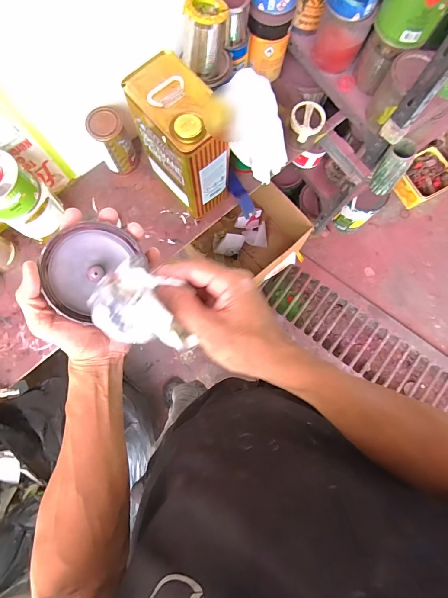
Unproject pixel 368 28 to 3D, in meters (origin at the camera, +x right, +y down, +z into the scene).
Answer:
(0.287, -0.536, 0.653)

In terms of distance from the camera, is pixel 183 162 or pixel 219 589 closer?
pixel 219 589

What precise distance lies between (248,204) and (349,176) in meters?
0.30

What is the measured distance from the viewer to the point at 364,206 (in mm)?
1244

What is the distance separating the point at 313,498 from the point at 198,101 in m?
0.55

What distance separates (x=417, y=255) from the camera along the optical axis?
4.833 ft

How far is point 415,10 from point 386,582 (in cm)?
78.8

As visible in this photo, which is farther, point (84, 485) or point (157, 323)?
point (84, 485)

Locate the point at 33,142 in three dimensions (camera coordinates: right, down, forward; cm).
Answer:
(-35.9, -29.6, 62.2)

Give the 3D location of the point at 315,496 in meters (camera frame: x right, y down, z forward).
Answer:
(0.068, 0.147, 0.245)

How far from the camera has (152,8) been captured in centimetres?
92.4

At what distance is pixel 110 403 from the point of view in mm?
365

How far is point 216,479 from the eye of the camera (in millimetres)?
287

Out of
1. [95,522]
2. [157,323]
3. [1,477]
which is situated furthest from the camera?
[1,477]

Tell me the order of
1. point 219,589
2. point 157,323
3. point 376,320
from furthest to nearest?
point 376,320 > point 157,323 > point 219,589

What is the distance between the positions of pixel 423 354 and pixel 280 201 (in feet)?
2.84

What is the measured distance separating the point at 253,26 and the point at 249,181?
30.7 centimetres

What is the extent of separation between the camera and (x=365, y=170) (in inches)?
31.35

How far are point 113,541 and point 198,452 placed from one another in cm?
11.8

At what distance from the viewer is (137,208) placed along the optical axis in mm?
737

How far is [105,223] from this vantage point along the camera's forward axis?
0.35 meters

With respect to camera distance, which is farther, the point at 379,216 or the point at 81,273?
the point at 379,216

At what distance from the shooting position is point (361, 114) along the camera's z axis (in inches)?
29.06
